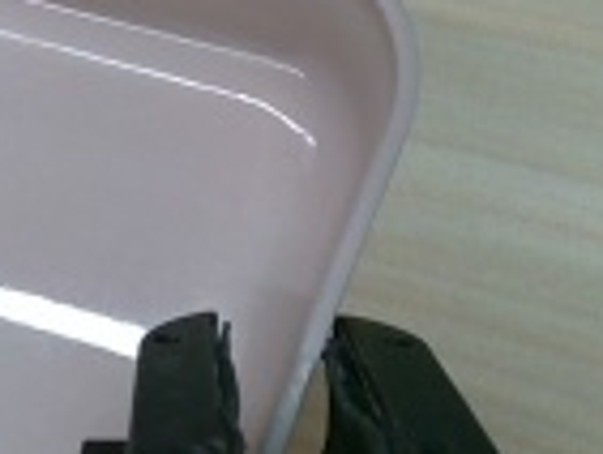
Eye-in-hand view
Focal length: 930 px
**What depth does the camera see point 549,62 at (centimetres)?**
22.4 centimetres.

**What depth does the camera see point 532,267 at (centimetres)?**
21.1 centimetres.

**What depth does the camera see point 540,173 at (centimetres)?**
21.7 centimetres.

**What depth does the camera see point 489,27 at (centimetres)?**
22.8 centimetres.

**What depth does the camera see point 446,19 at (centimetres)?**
22.9 centimetres.

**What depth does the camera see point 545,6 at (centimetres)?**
22.8 centimetres.

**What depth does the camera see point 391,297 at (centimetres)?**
21.1 centimetres.

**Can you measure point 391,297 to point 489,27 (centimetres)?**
6.8 centimetres.

